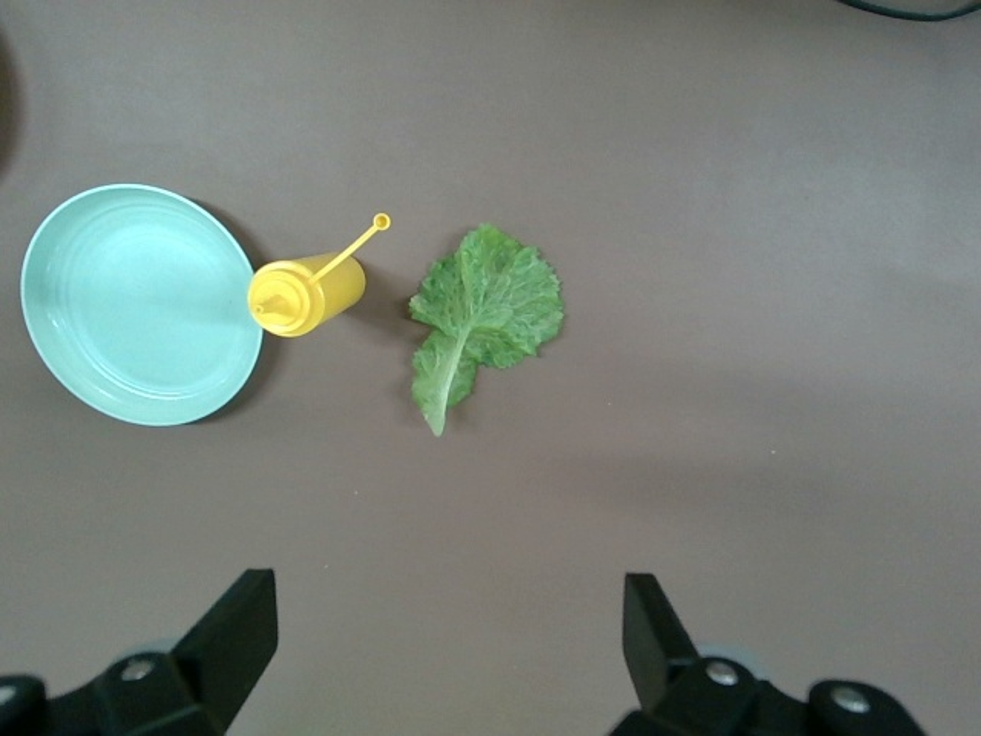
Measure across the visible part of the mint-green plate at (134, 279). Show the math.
Actual span ~ 19.8 cm
Edge pixels: (121, 185), (157, 424)
Span in the image = sqrt((157 - 121)**2 + (424 - 185)**2) = 242 px
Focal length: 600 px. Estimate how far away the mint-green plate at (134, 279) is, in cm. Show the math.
Distance = focal length * actual span / span in the image = 600 * 19.8 / 242 = 49.1 cm
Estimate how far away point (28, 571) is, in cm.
56.8
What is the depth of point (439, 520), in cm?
55.2
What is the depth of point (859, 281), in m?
0.50
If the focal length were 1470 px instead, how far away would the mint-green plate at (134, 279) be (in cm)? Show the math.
Distance = focal length * actual span / span in the image = 1470 * 19.8 / 242 = 120.3 cm
